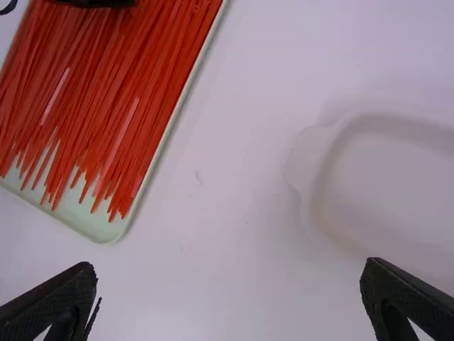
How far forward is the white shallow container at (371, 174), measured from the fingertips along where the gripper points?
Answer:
17.6 centimeters
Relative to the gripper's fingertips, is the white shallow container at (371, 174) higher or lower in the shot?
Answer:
Higher
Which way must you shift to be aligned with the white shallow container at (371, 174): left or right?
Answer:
Right
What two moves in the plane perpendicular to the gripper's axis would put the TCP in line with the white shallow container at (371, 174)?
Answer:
Right by 14.0 centimeters / down by 4.7 centimeters
